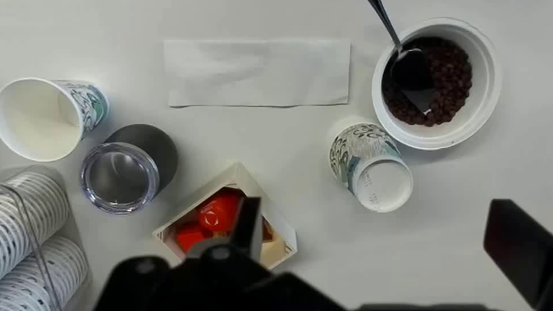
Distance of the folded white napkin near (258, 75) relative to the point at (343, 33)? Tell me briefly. Somewhere around 0.119 m.
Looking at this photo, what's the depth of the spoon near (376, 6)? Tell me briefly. Approximately 0.496 m.
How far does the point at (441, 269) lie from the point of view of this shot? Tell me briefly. I'd say 0.626 m.
